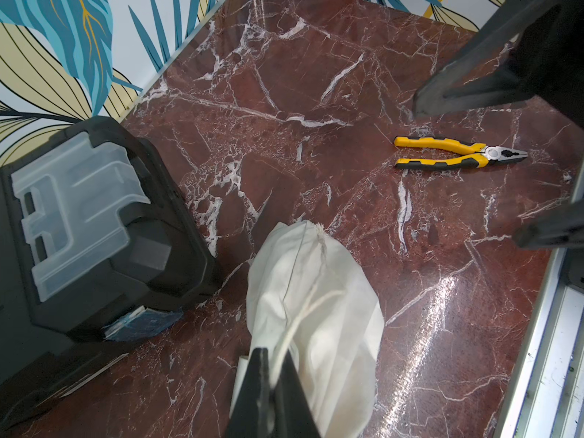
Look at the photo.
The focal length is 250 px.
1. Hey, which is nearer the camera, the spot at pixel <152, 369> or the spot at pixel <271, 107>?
spot at pixel <152, 369>
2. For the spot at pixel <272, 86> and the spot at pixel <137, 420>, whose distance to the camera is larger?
spot at pixel <272, 86>
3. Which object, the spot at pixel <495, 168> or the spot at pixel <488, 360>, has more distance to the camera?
spot at pixel <495, 168>
